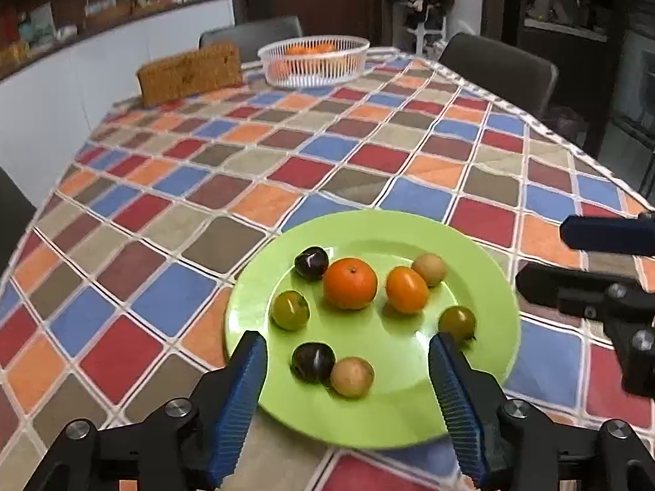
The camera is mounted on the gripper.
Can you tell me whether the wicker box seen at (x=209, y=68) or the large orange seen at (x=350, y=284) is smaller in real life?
the large orange
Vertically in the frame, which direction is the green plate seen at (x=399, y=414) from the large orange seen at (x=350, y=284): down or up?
down
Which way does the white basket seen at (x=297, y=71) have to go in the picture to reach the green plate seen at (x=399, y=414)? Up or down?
down
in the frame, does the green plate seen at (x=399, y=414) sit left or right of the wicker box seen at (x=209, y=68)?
right
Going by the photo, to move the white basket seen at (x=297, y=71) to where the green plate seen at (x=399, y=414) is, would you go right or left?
right
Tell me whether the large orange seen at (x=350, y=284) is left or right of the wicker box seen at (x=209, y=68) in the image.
right
